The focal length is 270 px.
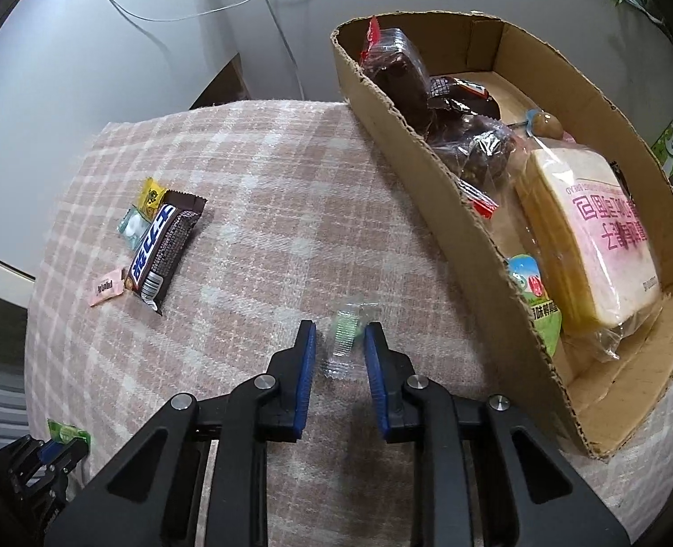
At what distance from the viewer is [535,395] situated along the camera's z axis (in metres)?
0.07

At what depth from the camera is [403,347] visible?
125 mm

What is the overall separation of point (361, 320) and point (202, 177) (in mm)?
147

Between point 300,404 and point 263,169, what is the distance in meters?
0.14

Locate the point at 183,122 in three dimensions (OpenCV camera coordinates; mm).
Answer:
(-143, -138, 196)

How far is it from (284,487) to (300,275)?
116mm

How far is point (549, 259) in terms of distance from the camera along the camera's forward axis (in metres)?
0.11

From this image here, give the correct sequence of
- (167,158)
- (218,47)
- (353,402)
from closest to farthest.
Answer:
(353,402) < (167,158) < (218,47)

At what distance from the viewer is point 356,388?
122 mm

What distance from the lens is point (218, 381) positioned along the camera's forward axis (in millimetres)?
130

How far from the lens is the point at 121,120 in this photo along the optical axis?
27.4cm

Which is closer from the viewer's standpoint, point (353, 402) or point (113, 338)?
point (353, 402)

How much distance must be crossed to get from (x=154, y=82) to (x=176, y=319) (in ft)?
1.45

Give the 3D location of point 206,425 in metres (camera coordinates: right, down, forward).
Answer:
(-0.037, 0.044, 0.063)

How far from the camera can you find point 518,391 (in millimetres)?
89

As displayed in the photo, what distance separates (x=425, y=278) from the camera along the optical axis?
0.13 meters

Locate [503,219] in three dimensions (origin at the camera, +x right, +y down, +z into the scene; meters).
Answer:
(0.095, -0.030, 0.132)

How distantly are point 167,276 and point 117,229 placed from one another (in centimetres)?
9.2

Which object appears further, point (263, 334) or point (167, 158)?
point (167, 158)

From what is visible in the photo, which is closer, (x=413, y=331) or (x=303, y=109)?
(x=413, y=331)

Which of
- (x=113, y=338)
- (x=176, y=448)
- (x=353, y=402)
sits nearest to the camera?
(x=176, y=448)

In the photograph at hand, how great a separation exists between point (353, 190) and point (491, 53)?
0.20 m

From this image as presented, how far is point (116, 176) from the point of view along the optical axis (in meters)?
0.19
